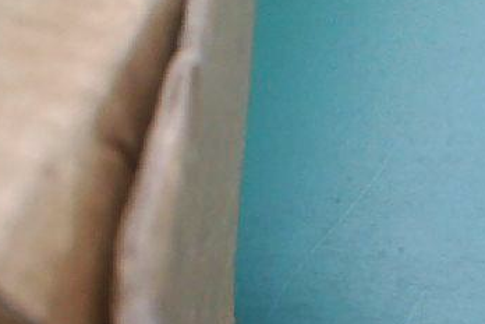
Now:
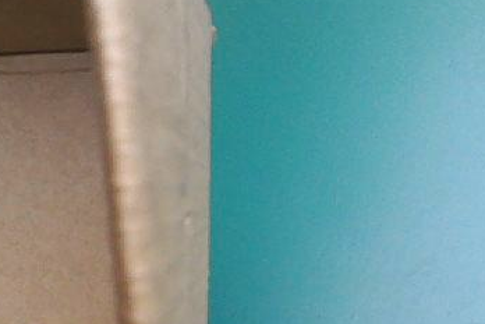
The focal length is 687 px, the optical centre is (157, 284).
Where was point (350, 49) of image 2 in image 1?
out of view
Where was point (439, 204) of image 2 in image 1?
out of view
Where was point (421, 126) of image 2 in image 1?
out of view
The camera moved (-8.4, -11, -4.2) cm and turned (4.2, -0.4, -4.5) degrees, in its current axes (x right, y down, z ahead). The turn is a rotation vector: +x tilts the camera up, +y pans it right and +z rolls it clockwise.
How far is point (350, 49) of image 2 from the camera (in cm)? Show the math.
Same point in image 1: out of view, so can't triangulate
Depth by eye ≈ 41.2 cm
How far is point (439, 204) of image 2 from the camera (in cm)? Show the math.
Same point in image 1: out of view, so can't triangulate
Depth by eye ≈ 36.9 cm
